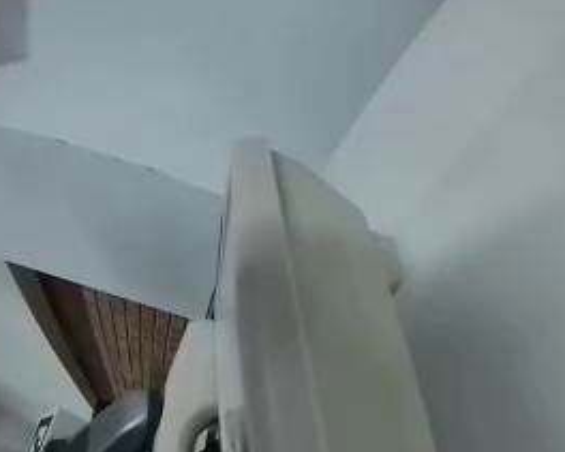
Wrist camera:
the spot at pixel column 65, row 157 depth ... 47.7 centimetres
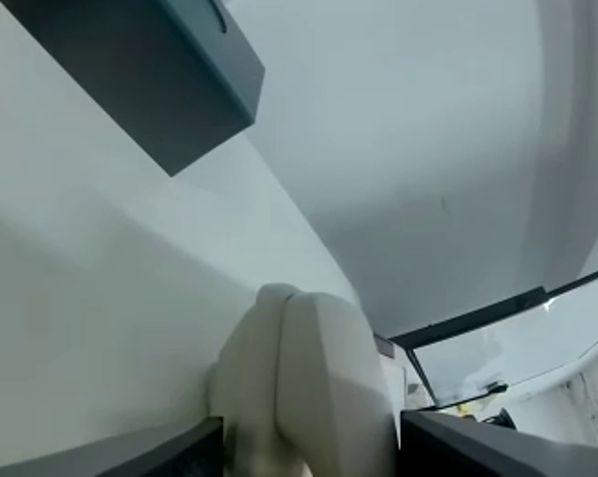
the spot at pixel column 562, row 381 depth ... 268.8 centimetres
